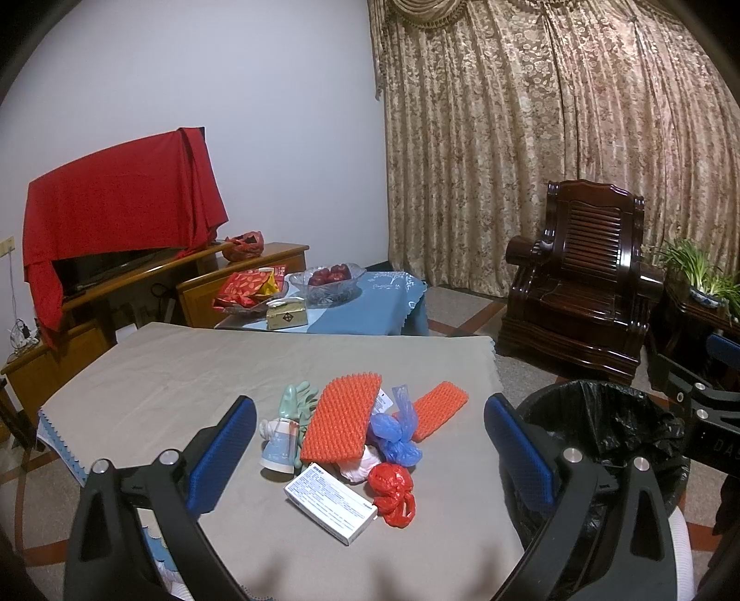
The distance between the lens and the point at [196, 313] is 1.3 m.
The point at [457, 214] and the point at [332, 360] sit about 2.0 m from each other.
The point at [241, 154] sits 1.5 m from the camera.
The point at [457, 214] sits 2.2 m from the camera.
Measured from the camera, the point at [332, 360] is 0.6 m away.
